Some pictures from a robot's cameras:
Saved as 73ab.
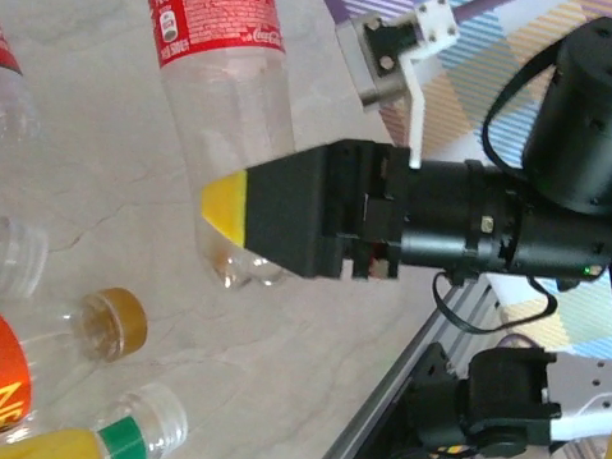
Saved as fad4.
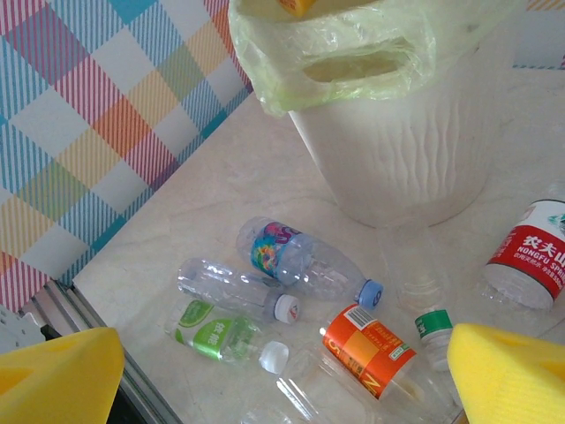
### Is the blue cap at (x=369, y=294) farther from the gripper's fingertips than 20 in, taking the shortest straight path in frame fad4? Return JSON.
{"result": false}

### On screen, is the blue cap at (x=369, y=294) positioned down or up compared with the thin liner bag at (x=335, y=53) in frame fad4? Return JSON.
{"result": "down"}

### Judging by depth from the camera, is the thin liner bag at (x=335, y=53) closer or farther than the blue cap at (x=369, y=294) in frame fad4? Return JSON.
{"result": "closer"}

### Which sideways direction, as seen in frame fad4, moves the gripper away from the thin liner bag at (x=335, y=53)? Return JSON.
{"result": "left"}

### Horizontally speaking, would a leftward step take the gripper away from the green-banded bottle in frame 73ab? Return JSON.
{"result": false}

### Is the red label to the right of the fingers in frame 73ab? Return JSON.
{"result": false}

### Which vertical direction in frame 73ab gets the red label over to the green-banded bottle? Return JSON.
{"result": "down"}

